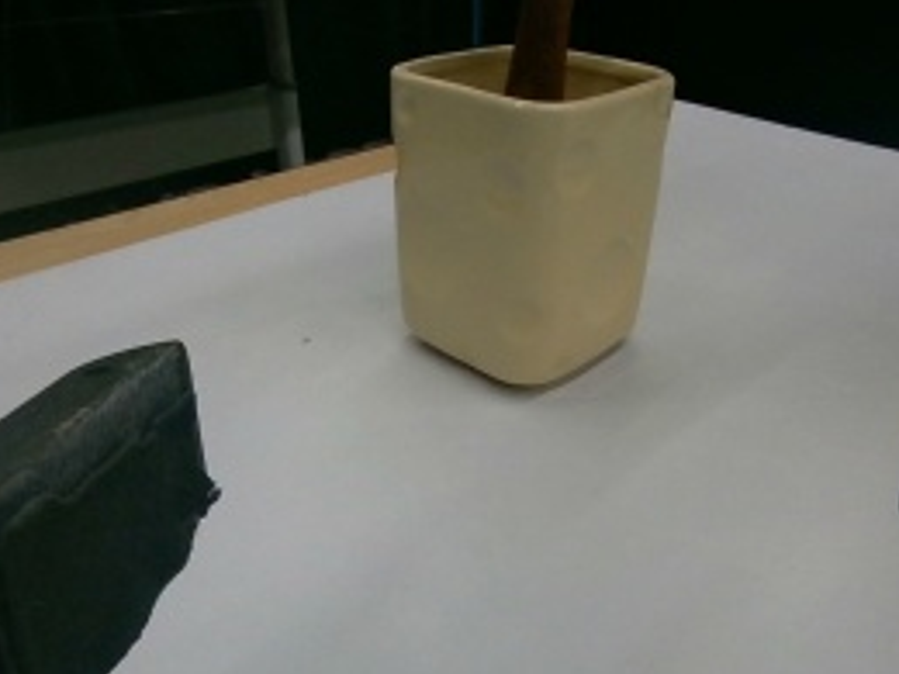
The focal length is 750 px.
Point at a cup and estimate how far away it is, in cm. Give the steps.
Pixel: (530, 205)
Opposite edges: (532, 101), (532, 385)
Size in the image = 385 − 101 = 284 px
Actual size ≈ 10.3 cm
Depth = focal length × actual size ÷ size in the image = 750 × 10.3 ÷ 284 = 27.2 cm
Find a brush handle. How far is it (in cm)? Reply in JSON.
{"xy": [541, 43], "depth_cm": 24.7}
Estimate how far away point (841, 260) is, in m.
0.41
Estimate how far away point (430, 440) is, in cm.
27.0
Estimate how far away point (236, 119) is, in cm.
161.0
